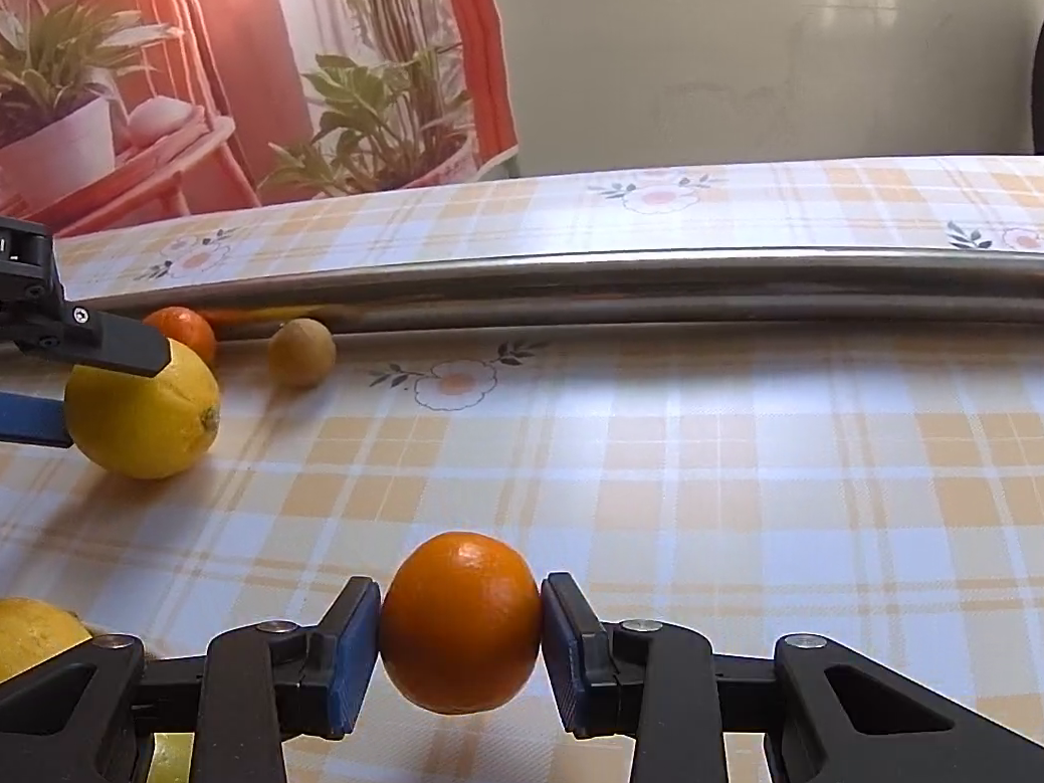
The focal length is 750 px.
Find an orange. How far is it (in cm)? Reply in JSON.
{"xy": [460, 622], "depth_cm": 12.6}
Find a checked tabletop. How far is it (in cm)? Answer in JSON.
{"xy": [797, 479], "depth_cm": 20.8}
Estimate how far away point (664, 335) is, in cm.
27.2
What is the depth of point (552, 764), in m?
0.16
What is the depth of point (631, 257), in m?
0.27
